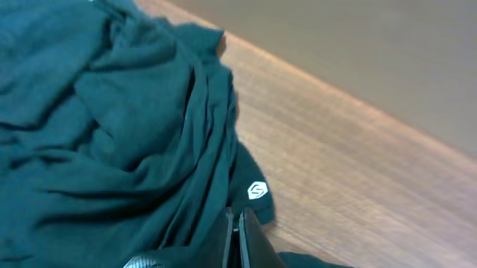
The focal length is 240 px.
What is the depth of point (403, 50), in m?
0.264
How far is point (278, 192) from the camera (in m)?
0.256
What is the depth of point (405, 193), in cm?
27.7
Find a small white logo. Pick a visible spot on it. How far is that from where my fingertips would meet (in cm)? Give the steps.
Where the fingertips would meet: at (236, 220), depth ~ 9.5 cm
Small white logo: at (257, 190), depth ~ 23.2 cm
Forward = object depth - fingertip depth = 23.2 - 9.5 = 13.7 cm
Right of the fingertips ~ 1.9 cm
Down from the fingertips ~ 2.0 cm
Total distance = sqrt(forward**2 + right**2 + down**2) = sqrt(13.7**2 + 1.9**2 + 2.0**2) = 14.0 cm
